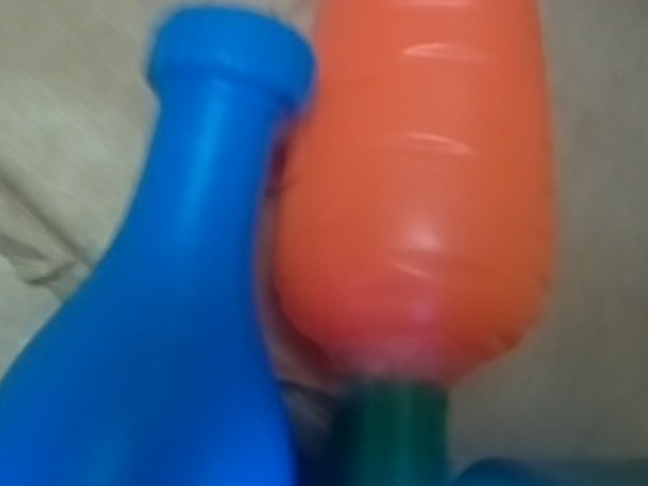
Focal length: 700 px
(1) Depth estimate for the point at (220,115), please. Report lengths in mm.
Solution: about 66 millimeters
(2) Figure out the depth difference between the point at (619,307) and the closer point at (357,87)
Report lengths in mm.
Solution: about 30 millimeters
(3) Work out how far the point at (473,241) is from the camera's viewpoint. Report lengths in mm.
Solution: about 73 millimeters
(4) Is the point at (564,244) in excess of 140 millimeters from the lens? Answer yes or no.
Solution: no
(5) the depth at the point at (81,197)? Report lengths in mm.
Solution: about 83 millimeters
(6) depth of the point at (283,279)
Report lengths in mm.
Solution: about 72 millimeters
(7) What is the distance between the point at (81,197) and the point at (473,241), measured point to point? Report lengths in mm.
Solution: about 46 millimeters
